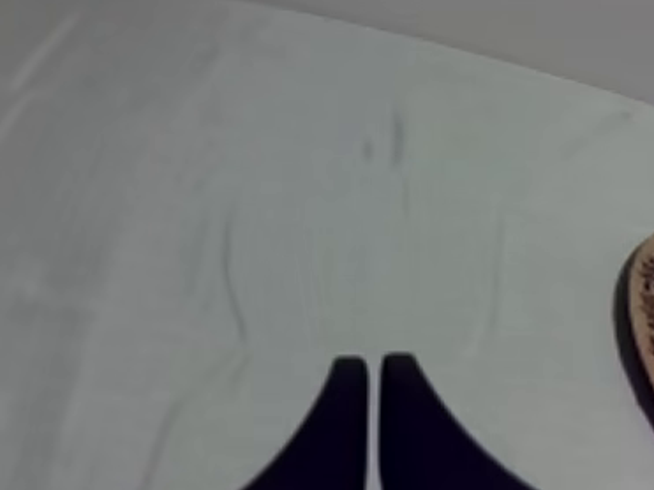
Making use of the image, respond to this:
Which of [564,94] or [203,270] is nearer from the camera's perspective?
[203,270]

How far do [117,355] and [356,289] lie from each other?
14.3 cm

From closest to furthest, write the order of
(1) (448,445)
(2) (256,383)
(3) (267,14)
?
(1) (448,445) → (2) (256,383) → (3) (267,14)

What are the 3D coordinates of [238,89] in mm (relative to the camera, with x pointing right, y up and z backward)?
(-70, 122, -523)

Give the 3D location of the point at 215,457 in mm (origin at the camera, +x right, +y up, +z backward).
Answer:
(-52, -98, -303)

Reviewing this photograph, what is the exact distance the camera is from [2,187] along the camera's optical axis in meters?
0.397

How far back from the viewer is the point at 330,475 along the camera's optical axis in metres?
0.080

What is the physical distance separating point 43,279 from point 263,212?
0.143 m

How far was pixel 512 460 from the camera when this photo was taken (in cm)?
33.0

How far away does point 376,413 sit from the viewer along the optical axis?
0.114m

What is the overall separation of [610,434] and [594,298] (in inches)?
4.21

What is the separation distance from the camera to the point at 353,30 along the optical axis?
643mm

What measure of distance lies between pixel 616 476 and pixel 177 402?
233 mm

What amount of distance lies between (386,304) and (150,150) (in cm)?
19.1

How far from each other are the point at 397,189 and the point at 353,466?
0.391 meters

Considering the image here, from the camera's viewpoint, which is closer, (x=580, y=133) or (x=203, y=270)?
(x=203, y=270)

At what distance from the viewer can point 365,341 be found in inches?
14.64

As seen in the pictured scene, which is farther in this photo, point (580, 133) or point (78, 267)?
point (580, 133)

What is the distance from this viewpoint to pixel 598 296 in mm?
427

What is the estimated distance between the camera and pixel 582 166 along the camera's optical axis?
1.786 ft

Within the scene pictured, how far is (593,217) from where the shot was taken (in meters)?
0.493

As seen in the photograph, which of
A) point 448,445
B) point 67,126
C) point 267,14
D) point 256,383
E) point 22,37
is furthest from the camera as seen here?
point 267,14

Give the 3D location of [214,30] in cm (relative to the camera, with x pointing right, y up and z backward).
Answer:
(-10.2, 19.1, -58.5)
